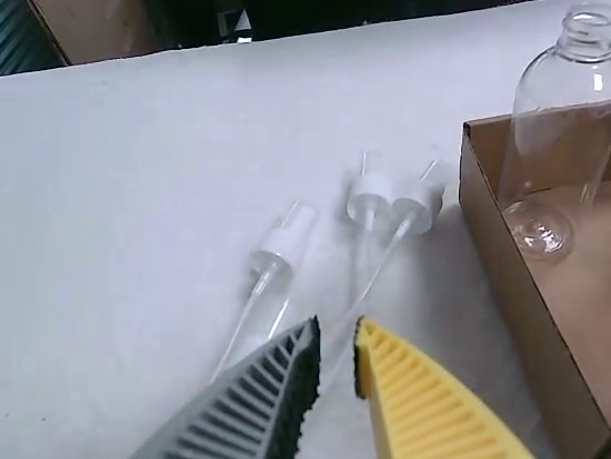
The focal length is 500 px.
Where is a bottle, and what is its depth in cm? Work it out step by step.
Position in the image: (571, 103)
Opposite edges: (513, 109), (610, 148)
Span in the image = √((610 - 513)² + (148 - 109)²) = 105 px
True span ≈ 4.3 cm
Distance = focal length · true span / span in the image = 500 · 4.3 / 105 = 20.5 cm
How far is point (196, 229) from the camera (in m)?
0.28
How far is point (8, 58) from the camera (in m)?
1.00
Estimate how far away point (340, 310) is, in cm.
23.6
